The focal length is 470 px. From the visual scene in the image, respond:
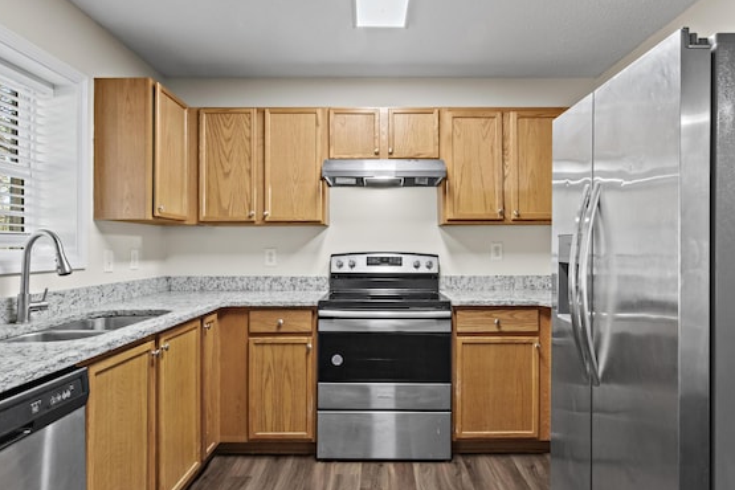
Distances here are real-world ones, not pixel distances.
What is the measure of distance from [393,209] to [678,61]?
2.53 meters

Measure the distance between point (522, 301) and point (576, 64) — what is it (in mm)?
1709

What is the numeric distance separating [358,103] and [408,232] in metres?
1.02

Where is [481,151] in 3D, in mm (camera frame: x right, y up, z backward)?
(780, 637, -3210)

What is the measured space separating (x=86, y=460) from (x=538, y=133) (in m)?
3.02

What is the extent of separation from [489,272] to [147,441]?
2456 millimetres

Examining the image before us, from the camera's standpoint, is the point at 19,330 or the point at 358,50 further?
the point at 358,50

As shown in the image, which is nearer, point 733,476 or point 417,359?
point 733,476

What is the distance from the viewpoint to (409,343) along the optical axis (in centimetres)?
284

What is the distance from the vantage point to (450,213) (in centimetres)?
323

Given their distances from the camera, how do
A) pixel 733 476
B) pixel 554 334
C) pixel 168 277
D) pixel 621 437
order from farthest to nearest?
pixel 168 277
pixel 554 334
pixel 621 437
pixel 733 476

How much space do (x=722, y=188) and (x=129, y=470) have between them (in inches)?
82.8

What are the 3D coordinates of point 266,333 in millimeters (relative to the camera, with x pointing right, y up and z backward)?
(-612, -538, -2921)

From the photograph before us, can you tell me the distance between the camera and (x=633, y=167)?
1.24m

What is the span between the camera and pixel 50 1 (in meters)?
2.34

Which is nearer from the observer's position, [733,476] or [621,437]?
[733,476]

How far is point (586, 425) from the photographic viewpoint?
1.54m

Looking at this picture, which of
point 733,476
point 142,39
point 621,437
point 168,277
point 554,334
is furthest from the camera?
point 168,277

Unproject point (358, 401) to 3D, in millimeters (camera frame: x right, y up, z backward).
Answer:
(-53, -942, -2840)

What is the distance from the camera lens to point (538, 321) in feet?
9.37

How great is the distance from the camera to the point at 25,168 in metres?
2.35

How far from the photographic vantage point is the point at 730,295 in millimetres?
1051

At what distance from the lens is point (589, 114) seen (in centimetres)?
154
